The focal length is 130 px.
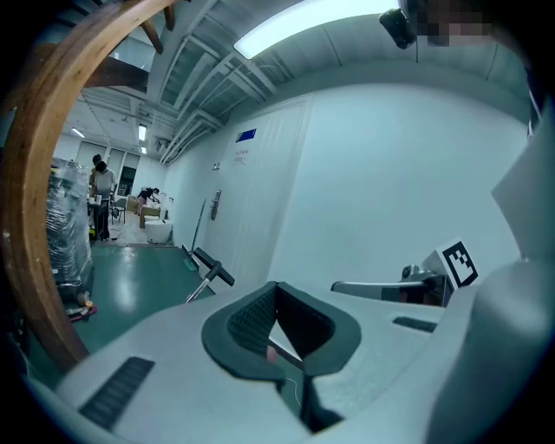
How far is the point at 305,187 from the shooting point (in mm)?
850

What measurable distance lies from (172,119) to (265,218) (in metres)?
3.288

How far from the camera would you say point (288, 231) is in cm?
88.5

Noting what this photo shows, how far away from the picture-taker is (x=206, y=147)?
2038mm

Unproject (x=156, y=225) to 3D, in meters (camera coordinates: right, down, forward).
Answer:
(-2.849, 0.106, 2.425)

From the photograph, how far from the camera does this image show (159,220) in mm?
2721

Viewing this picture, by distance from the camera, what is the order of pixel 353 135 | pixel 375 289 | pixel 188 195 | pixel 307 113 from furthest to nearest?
pixel 188 195 > pixel 307 113 > pixel 353 135 > pixel 375 289

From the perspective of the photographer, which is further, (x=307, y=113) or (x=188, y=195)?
(x=188, y=195)

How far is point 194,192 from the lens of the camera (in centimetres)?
201.0

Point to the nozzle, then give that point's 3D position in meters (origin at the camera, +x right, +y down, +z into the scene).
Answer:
(213,267), at (-0.307, 0.225, 0.571)

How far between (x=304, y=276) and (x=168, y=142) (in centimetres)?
539.7

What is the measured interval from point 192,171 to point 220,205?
160.3 centimetres

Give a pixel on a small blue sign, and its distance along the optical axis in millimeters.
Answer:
[245, 135], 1288 millimeters

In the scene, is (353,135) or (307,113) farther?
(307,113)

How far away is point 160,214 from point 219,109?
333.9 cm

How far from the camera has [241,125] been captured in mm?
1369

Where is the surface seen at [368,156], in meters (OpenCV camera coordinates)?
(0.535, -0.378, 0.636)

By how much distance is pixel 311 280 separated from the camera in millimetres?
756

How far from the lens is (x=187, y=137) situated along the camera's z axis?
8.011 feet
